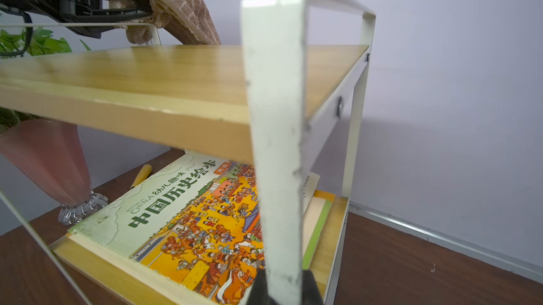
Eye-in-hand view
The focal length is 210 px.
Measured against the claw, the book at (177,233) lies left.
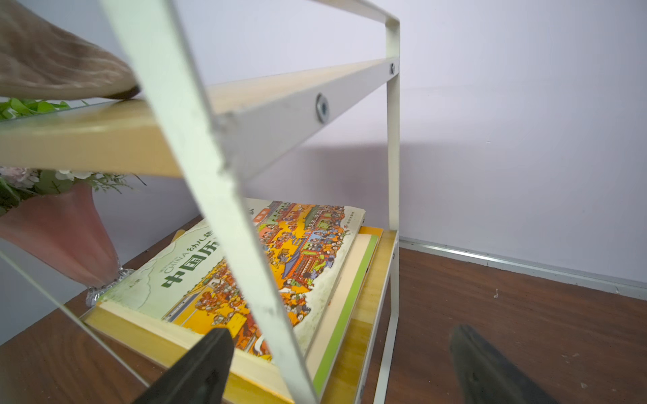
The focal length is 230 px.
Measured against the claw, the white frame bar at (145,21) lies left.
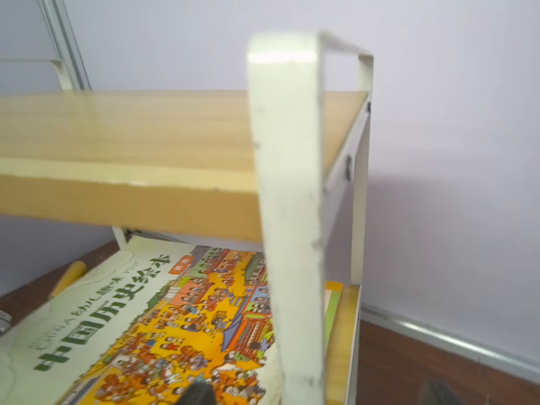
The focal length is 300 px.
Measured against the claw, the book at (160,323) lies left.
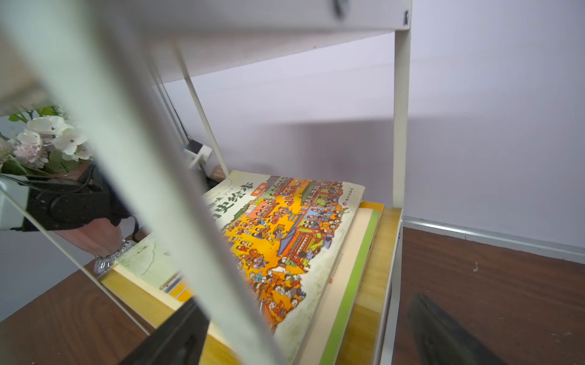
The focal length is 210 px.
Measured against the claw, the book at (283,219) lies left.
